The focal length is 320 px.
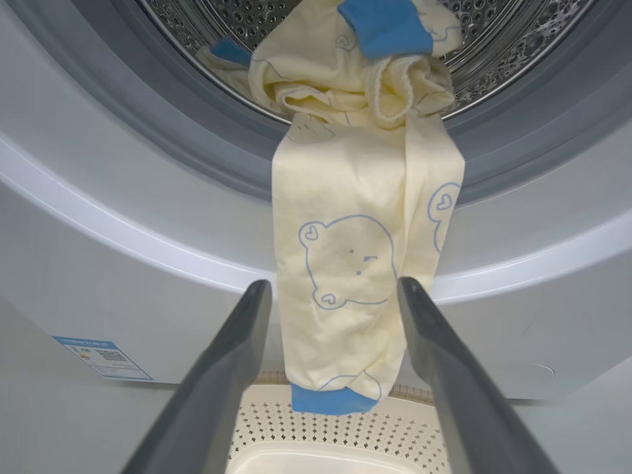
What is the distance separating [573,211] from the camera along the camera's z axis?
0.546 ft

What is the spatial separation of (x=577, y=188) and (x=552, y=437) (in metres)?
0.414

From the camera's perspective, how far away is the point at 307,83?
246 mm

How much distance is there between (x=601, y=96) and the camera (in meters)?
0.138

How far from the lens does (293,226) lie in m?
0.162

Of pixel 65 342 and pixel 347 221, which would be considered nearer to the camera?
pixel 347 221

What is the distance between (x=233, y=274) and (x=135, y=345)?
145mm

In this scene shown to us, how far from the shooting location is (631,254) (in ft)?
0.560

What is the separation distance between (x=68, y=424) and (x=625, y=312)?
1.877ft

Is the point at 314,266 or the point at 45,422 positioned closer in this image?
the point at 314,266

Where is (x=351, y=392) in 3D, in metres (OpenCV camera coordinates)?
(0.027, 0.115, 0.231)

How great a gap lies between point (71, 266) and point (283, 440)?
0.274 m

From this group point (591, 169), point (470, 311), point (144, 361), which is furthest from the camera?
point (144, 361)

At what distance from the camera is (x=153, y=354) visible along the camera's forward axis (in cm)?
28.9

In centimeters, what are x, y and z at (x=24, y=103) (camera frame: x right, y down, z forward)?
(-12.5, -5.7, 13.9)

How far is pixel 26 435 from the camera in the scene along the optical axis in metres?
0.365

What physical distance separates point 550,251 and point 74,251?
11.11 inches

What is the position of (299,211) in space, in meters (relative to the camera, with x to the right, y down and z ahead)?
(-0.008, -0.012, 0.159)

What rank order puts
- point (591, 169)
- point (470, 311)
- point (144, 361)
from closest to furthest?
point (591, 169)
point (470, 311)
point (144, 361)

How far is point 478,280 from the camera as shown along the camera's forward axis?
8.28 inches

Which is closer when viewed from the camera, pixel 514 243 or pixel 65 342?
pixel 514 243

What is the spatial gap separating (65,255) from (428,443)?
12.44 inches

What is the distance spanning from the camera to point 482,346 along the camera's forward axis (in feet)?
0.835
